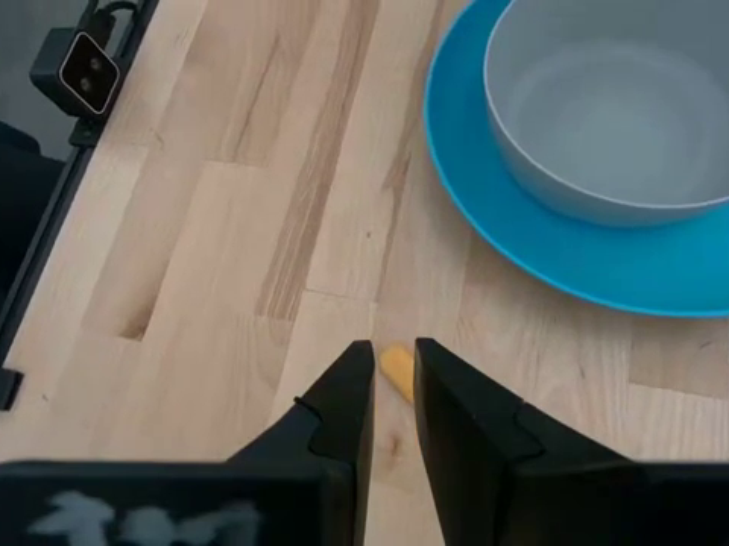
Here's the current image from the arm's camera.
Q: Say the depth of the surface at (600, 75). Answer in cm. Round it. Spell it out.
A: thirty-one centimetres
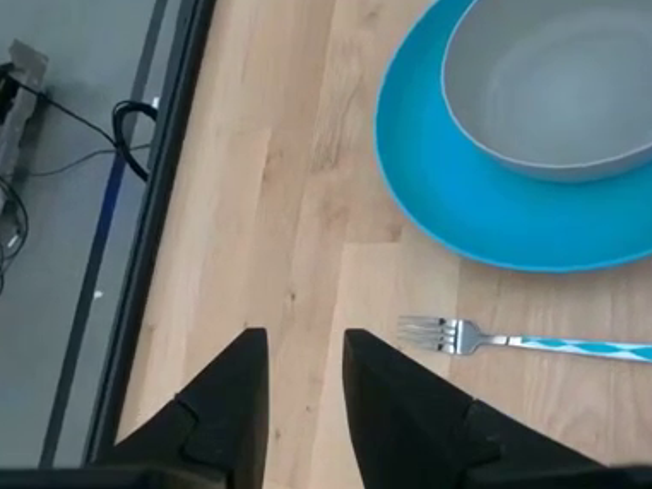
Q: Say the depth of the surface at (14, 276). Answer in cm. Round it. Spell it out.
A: two hundred eight centimetres
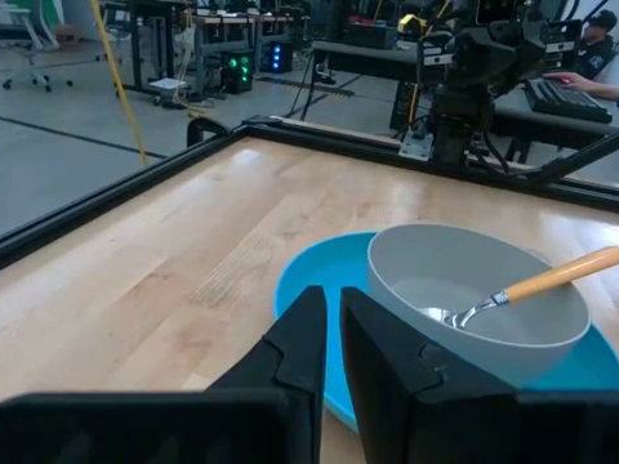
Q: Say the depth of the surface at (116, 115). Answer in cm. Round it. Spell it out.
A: three hundred seventy-two centimetres
